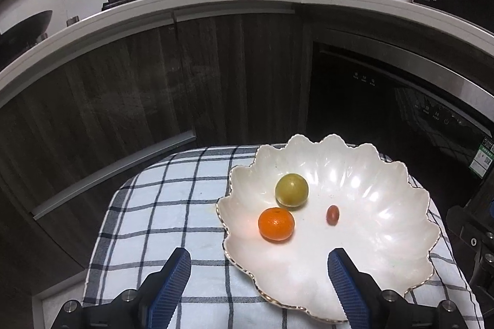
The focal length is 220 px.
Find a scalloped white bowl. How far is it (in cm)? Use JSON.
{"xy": [400, 258], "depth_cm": 24.3}
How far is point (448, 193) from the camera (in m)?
0.408
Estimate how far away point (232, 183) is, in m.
0.294
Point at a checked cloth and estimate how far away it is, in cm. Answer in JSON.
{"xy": [174, 200], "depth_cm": 35.0}
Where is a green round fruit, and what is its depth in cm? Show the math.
Location: (292, 190)
Endpoints: (291, 173), (291, 208)
Size in the image = 208 - 173 = 35 px
Actual size ~ 4.9 cm
Distance = focal length * actual size / size in the image = 220 * 4.9 / 35 = 30.8 cm
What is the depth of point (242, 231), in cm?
27.3
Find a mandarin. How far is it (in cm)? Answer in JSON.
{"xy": [276, 224], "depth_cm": 27.1}
